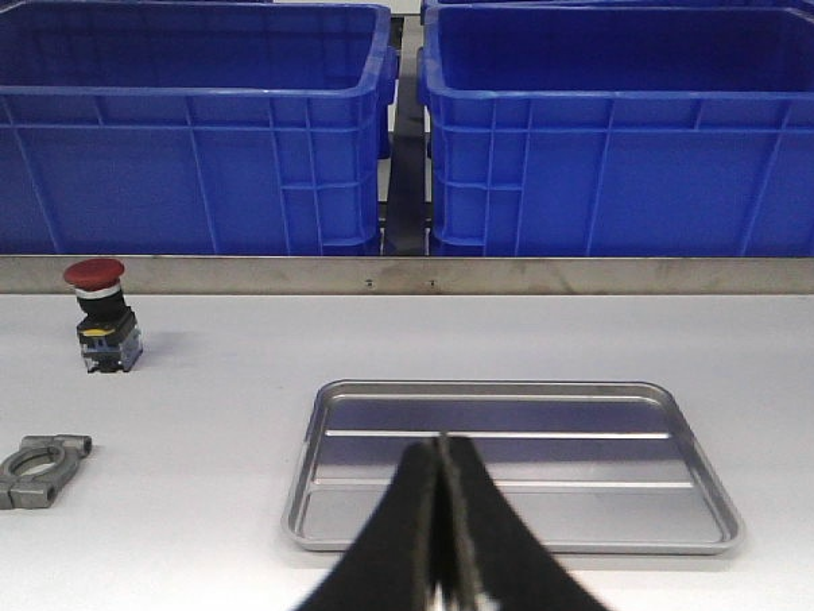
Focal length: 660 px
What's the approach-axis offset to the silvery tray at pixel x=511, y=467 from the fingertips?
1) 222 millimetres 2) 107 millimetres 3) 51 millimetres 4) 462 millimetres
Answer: 1
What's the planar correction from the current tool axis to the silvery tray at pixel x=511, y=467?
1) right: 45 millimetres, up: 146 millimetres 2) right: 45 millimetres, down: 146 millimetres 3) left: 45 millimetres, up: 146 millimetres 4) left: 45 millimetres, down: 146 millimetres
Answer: 2
